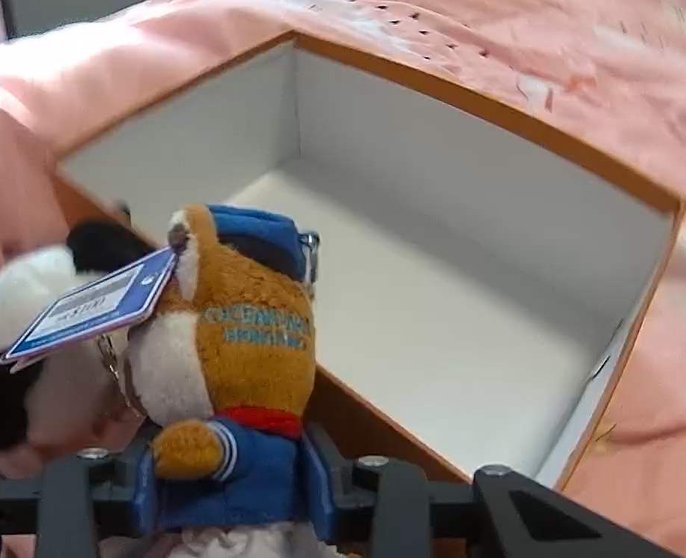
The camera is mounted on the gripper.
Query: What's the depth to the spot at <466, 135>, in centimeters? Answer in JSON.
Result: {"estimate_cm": 33.8}
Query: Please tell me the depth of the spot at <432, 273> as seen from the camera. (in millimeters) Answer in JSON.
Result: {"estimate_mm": 375}
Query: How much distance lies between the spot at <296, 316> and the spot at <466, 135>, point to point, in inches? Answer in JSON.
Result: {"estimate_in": 9.7}
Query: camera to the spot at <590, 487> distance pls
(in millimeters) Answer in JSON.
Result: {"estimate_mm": 273}
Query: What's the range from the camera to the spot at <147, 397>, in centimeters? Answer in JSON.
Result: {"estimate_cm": 11.6}
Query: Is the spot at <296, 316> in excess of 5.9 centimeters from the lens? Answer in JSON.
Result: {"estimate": true}
